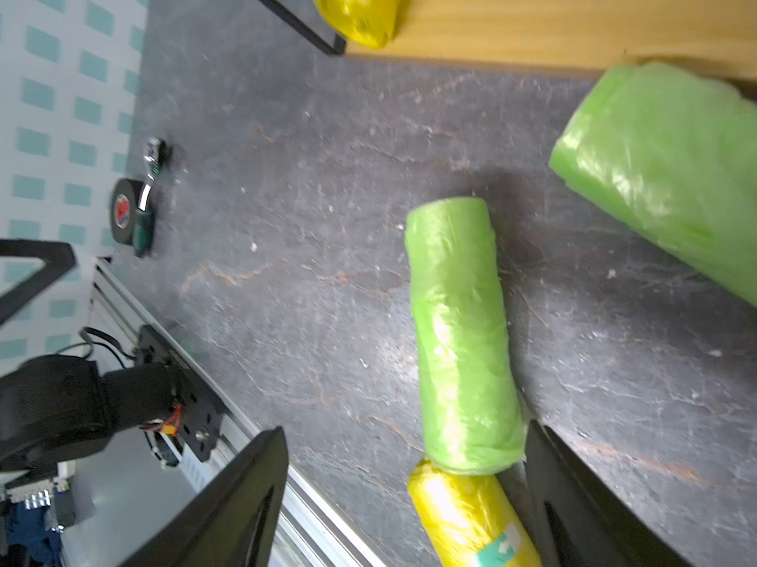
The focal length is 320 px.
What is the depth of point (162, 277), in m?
0.421
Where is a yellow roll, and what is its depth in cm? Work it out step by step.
Pixel: (469, 518)
Edges: (430, 539), (507, 500)
Size in pixels = sqrt((507 - 430)^2 + (539 - 500)^2) = 86 px
Real size ≈ 4.7 cm
Distance from the camera = focal length * real size / size in pixels = 320 * 4.7 / 86 = 17.5 cm
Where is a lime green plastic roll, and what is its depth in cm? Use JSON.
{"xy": [731, 184], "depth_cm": 11.4}
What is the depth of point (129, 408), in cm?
32.9
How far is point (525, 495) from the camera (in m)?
0.190
